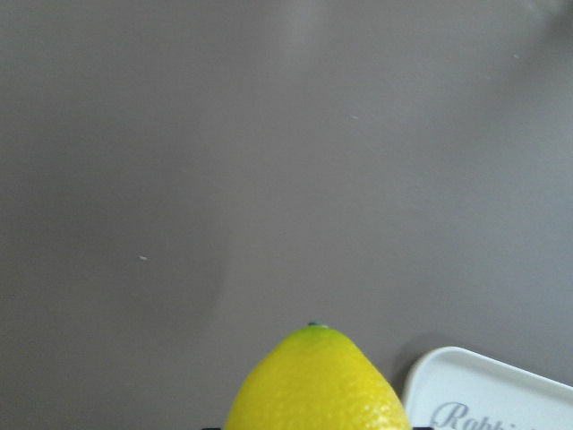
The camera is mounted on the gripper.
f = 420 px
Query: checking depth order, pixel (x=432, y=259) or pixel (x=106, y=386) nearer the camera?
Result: Pixel (x=106, y=386)
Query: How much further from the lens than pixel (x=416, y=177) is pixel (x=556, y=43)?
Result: About 8 cm
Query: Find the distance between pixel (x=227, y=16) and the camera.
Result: About 32 cm
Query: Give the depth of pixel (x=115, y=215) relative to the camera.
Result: About 27 cm
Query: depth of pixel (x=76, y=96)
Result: About 28 cm
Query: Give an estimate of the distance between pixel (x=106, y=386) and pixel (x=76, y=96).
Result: About 19 cm
